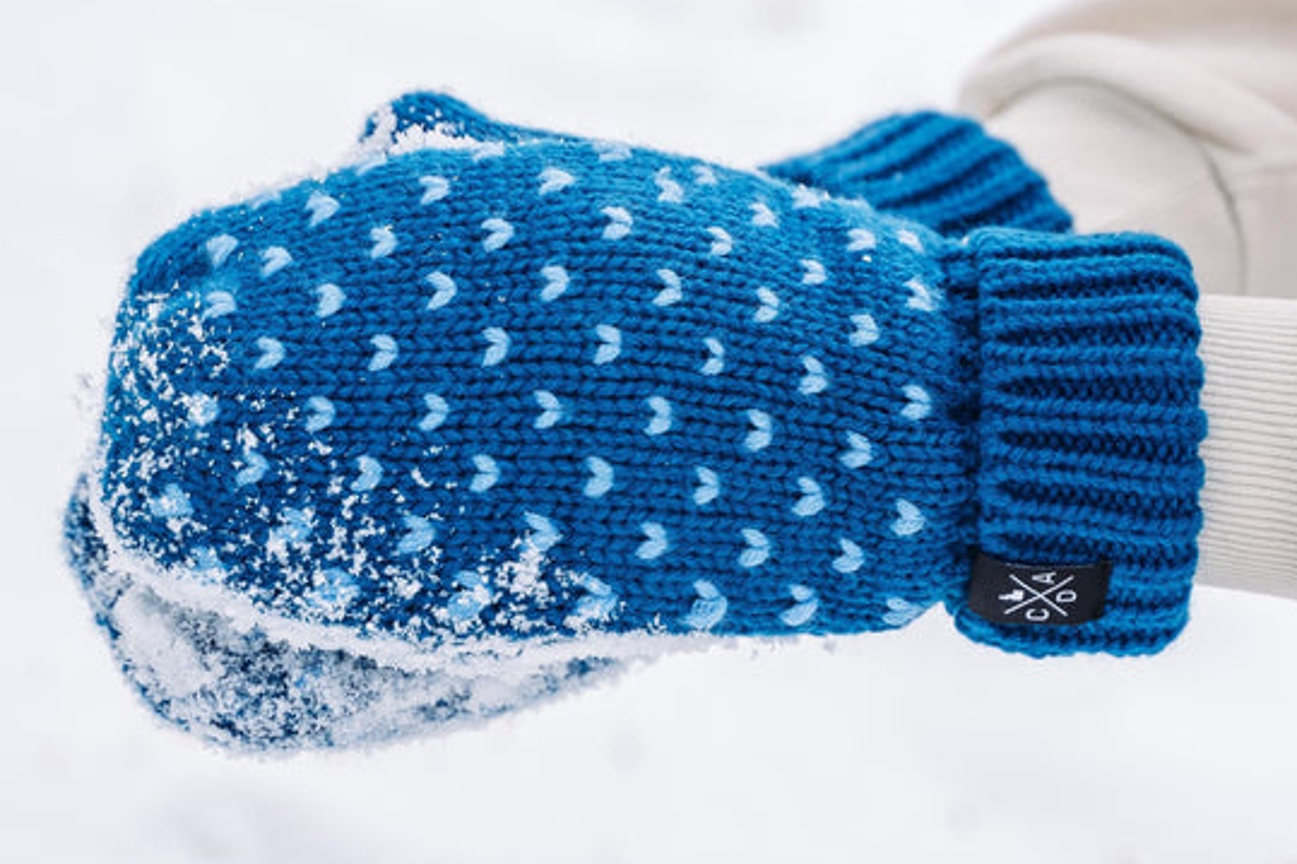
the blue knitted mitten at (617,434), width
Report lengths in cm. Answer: 11.0 centimeters
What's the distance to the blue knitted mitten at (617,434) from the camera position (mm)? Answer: 472 millimeters
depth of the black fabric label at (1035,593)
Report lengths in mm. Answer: 496 millimeters
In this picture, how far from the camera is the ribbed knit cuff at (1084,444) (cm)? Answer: 49.0 centimeters
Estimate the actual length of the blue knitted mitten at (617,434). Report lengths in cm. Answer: 23.7 centimeters
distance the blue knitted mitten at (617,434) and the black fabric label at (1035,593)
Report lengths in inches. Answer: 4.0 inches
